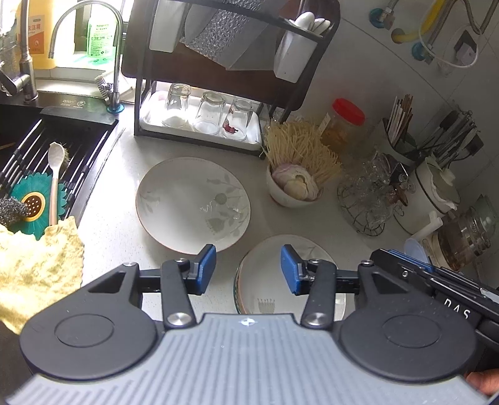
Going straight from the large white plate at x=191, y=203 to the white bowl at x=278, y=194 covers 6.0 inches.
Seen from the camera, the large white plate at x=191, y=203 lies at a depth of 15.4 inches.
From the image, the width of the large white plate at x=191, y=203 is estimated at 7.3 inches.
